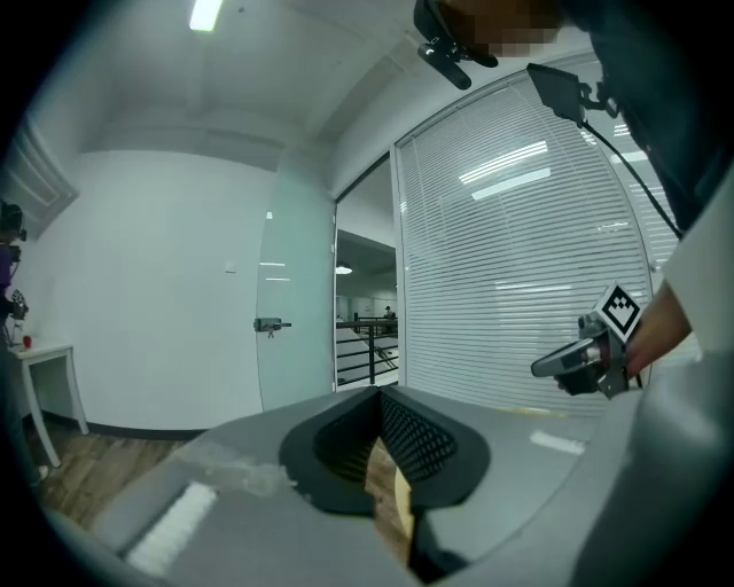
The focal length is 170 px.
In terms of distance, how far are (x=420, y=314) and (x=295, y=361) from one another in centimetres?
85.6

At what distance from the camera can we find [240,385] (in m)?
1.146

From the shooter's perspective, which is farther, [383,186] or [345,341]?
[383,186]

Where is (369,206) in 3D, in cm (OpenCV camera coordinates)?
(0.2, -128.3, 234.1)

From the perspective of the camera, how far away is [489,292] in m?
0.633

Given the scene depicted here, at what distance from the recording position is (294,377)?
3.409ft

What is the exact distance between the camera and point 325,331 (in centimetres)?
149.7

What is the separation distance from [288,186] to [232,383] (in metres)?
1.596

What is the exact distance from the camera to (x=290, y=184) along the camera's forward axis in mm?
1070

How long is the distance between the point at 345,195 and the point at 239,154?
1.249 meters

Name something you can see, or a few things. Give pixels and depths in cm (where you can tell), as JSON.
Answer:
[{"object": "pale frosted glass door", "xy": [299, 288]}, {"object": "metal handle", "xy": [272, 327], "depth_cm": 88.8}, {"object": "white table", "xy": [34, 359]}]

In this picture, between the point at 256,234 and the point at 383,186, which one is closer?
the point at 256,234

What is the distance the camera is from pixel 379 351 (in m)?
2.427

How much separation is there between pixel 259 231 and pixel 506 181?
5.814 ft

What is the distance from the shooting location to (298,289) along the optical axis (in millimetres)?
1159

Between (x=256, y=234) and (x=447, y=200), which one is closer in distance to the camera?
(x=447, y=200)

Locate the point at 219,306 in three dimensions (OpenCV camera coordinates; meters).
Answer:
(-1.186, 0.089, 1.119)

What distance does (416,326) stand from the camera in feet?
2.960
